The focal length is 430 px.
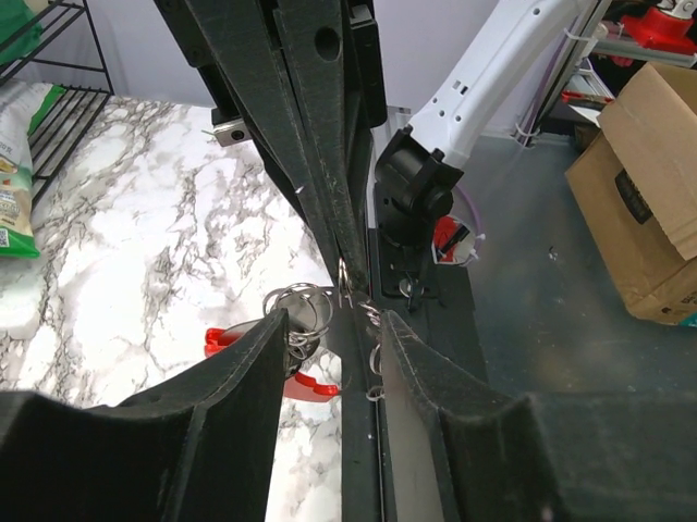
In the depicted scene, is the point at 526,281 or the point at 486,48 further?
the point at 526,281

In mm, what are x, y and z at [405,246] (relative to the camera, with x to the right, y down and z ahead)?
(68, -25, 540)

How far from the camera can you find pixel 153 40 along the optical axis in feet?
2.11

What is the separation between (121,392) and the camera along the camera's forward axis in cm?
39.3

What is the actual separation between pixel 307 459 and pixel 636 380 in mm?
389

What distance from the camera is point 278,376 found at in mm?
125

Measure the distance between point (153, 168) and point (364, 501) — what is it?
49.1 centimetres

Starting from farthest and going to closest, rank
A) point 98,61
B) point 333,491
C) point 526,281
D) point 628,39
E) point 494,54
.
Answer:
point 628,39 > point 98,61 > point 526,281 > point 494,54 > point 333,491

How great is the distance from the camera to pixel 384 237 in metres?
0.54

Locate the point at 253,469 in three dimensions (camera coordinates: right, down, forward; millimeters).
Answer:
(-22, 46, 96)

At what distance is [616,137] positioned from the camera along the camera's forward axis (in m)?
0.56

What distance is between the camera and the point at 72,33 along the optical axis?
60.8 cm

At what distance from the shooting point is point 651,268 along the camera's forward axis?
1.657 feet

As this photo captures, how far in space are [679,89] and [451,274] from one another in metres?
0.40

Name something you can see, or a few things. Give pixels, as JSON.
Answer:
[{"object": "rings", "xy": [300, 315]}]

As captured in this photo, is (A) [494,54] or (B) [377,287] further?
(B) [377,287]

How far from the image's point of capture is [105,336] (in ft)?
1.39

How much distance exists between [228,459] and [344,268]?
3.31 inches
